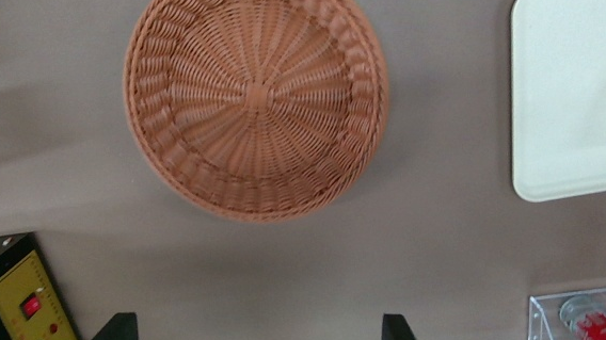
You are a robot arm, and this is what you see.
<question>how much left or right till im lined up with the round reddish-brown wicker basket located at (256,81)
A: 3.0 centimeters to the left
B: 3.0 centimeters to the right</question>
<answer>A</answer>
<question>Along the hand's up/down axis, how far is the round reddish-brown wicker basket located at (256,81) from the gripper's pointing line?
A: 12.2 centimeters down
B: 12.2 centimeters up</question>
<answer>B</answer>
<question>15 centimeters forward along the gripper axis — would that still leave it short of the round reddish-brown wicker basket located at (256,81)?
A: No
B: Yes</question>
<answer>B</answer>
